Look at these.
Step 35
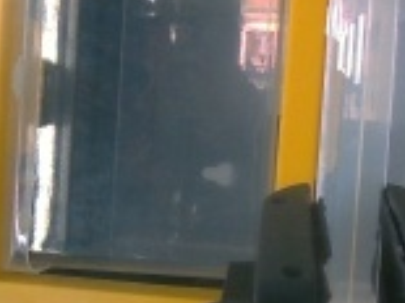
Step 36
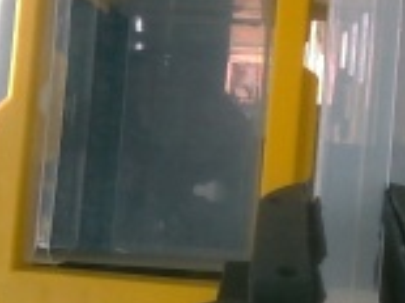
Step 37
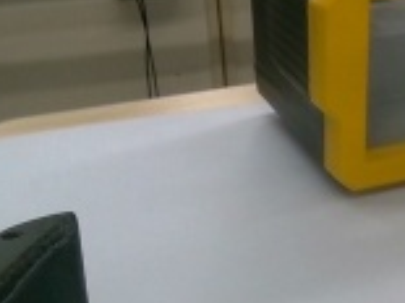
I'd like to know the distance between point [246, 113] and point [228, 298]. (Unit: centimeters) About 20.8 centimetres apart.
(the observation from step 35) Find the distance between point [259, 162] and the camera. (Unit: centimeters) Estimated at 18.1 centimetres.
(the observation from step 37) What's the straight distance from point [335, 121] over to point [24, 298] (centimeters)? 22.9 centimetres
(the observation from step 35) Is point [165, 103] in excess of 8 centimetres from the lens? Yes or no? yes
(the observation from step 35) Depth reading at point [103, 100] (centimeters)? I'd estimate 19.2 centimetres.
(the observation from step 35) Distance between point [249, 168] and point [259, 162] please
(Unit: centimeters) Best guess: 0.4 centimetres.
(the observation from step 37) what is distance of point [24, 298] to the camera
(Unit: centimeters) It's 7.8 centimetres away.
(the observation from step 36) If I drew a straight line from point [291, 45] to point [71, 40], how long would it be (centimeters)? 8.1 centimetres
